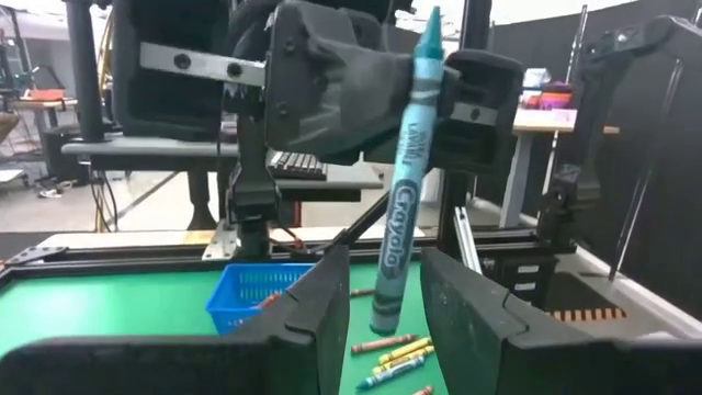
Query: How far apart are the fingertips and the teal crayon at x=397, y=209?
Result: 2.0cm
